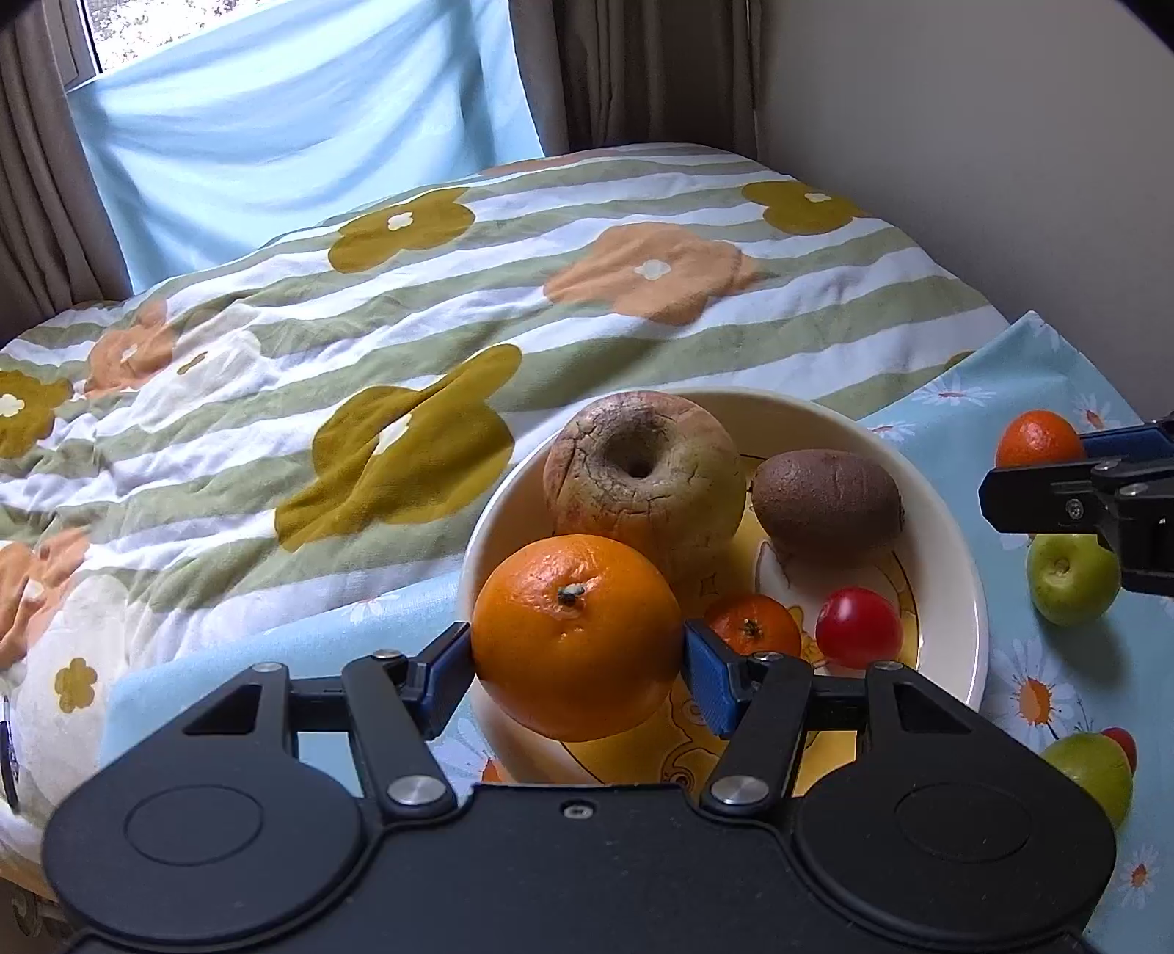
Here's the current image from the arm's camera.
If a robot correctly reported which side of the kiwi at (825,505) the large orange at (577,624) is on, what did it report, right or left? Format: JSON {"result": "left"}
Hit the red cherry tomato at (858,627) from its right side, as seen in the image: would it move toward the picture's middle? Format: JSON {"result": "yes"}
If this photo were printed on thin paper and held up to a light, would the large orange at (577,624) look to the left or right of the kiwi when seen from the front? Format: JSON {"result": "left"}
